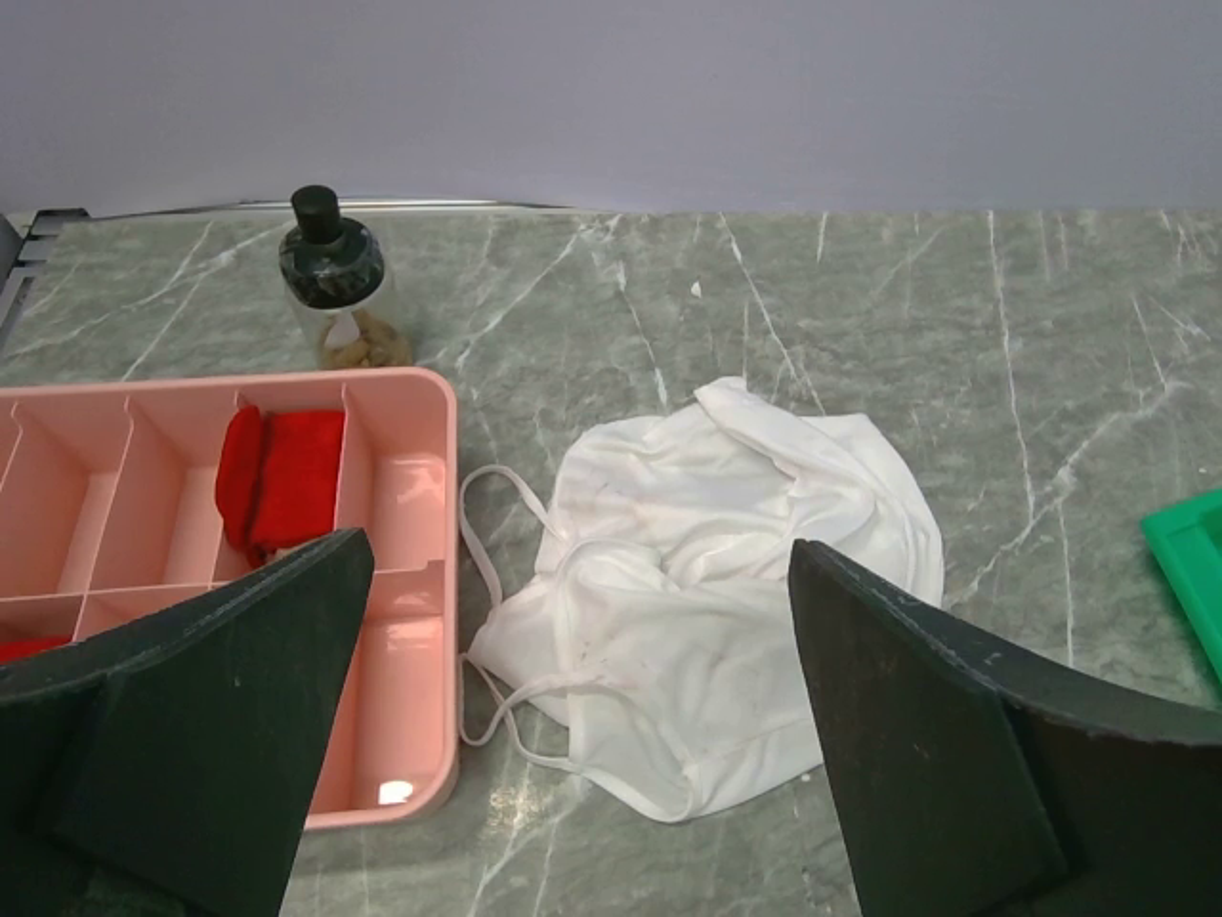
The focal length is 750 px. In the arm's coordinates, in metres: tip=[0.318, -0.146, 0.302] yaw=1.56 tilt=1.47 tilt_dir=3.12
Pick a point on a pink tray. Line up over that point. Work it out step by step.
Pink tray: pixel (111, 535)
Where the gripper would land: (556, 803)
Offset right in the picture: about -0.238 m
Offset up in the picture: about 0.112 m
Picture right, in the arm's axes = (cos(yaw), sin(yaw)) = (cos(1.56), sin(1.56)) = (0.011, 1.000)
Picture up, in the arm's axes = (-sin(yaw), cos(yaw)) = (-1.000, 0.011)
Move = offset right * picture right + offset up * picture up = -0.238 * (0.011, 1.000) + 0.112 * (-1.000, 0.011) = (-0.115, -0.237) m
New position = tip + move = (0.318, -0.146) + (-0.115, -0.237) = (0.203, -0.383) m
Length of the move = sqrt((-0.115)^2 + (-0.237)^2) = 0.263 m
Lined up to begin with (within 0.02 m)? 0.263 >= 0.02, so no
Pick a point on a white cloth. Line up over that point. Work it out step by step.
White cloth: pixel (646, 635)
Where the gripper would land: (556, 803)
Offset right in the picture: about 0.044 m
Offset up in the picture: about 0.080 m
Picture right, in the arm's axes = (cos(yaw), sin(yaw)) = (cos(1.56), sin(1.56)) = (0.011, 1.000)
Picture up, in the arm's axes = (-sin(yaw), cos(yaw)) = (-1.000, 0.011)
Move = offset right * picture right + offset up * picture up = 0.044 * (0.011, 1.000) + 0.080 * (-1.000, 0.011) = (-0.080, 0.045) m
New position = tip + move = (0.318, -0.146) + (-0.080, 0.045) = (0.238, -0.101) m
Length of the move = sqrt((-0.080)^2 + 0.045^2) = 0.092 m
Lined up to begin with (within 0.02 m)? 0.092 >= 0.02, so no
